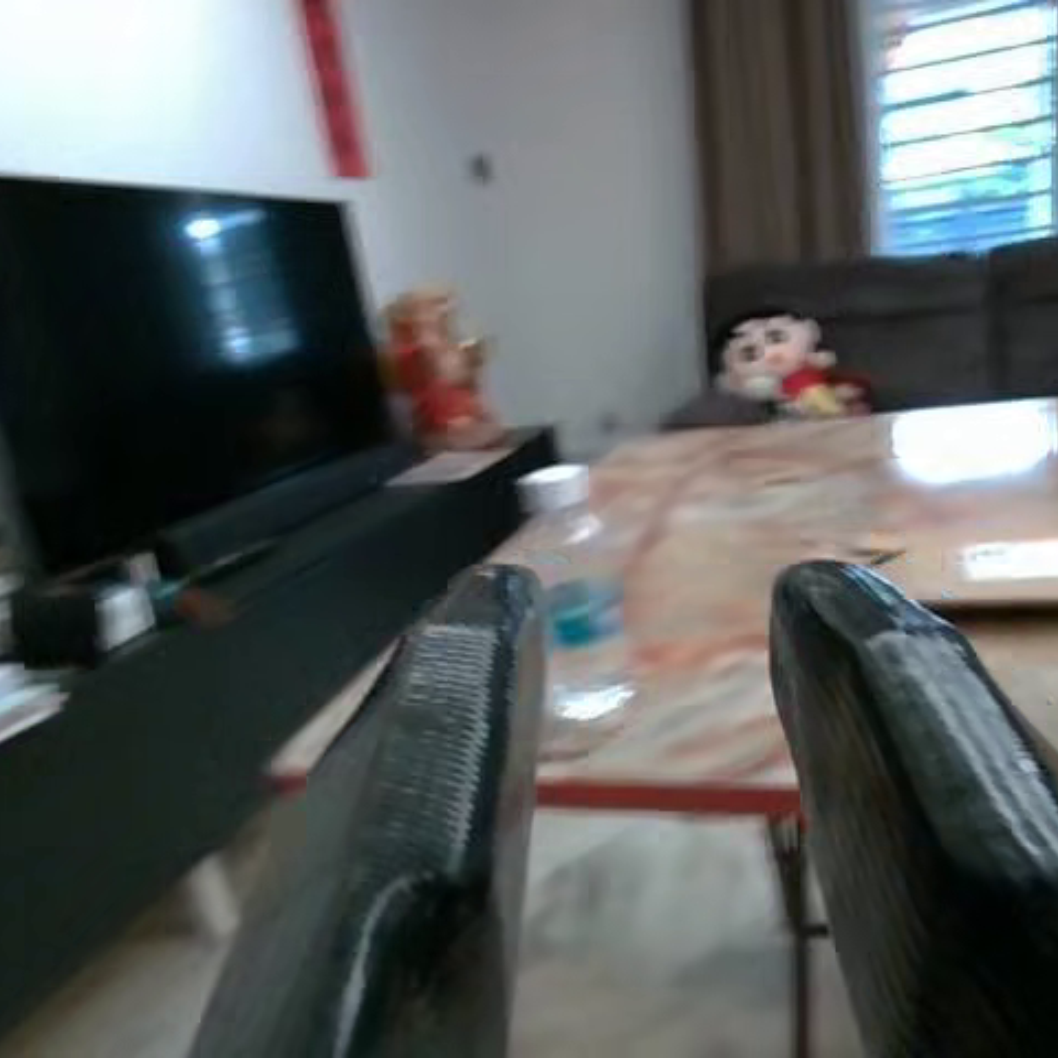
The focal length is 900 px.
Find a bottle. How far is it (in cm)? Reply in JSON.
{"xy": [576, 666], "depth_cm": 48.3}
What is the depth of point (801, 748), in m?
0.092
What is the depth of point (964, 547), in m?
0.627
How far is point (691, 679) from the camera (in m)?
0.524
